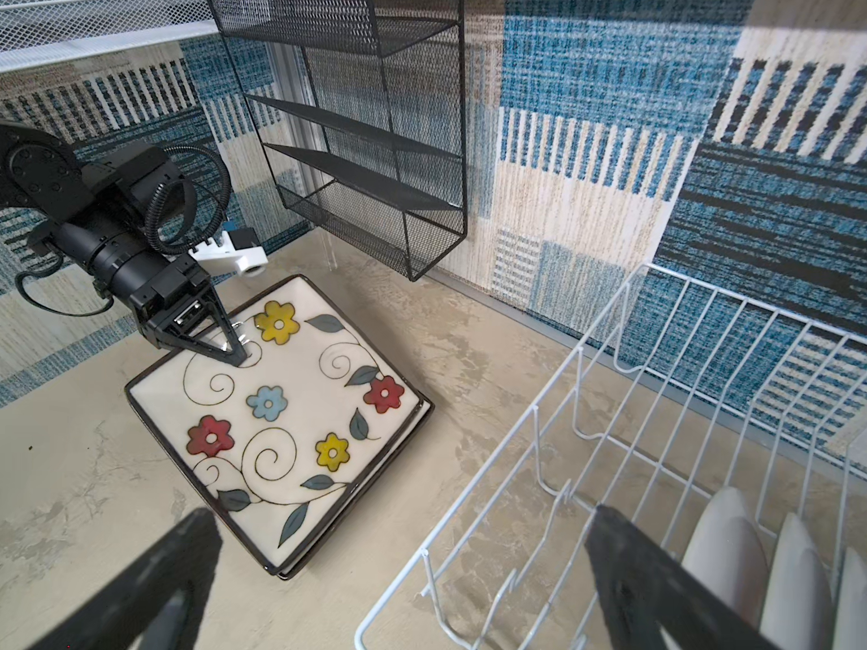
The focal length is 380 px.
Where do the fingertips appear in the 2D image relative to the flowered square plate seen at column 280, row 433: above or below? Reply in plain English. In the 2D image, the fingertips are below the flowered square plate seen at column 280, row 433.
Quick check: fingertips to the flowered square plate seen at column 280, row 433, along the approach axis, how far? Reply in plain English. In the pointing direction, the distance still to close between the jaws and the flowered square plate seen at column 280, row 433 is 24.3 centimeters.
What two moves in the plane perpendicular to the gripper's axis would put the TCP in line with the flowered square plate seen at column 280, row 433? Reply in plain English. The in-plane displacement from the gripper axis to the flowered square plate seen at column 280, row 433 amounts to 13.2 centimeters left and 19.0 centimeters down.
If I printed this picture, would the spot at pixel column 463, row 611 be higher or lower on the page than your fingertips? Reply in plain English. The spot at pixel column 463, row 611 is lower in the picture.
